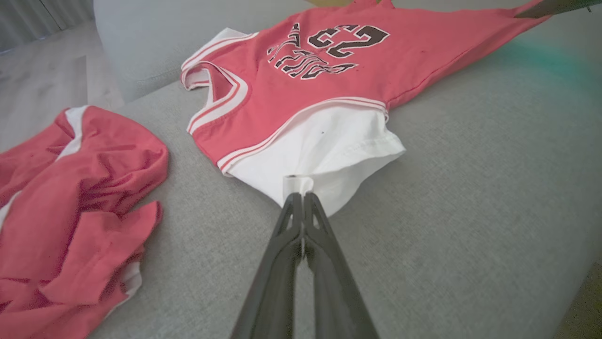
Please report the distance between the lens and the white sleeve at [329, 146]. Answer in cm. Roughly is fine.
around 16 cm

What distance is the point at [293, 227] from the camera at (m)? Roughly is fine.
around 0.08 m

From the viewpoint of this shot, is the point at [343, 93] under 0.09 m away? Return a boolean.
false

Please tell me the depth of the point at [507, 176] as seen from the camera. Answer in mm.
around 182 mm

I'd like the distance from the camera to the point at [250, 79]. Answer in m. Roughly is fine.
around 0.27 m

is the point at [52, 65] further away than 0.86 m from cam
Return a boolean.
true

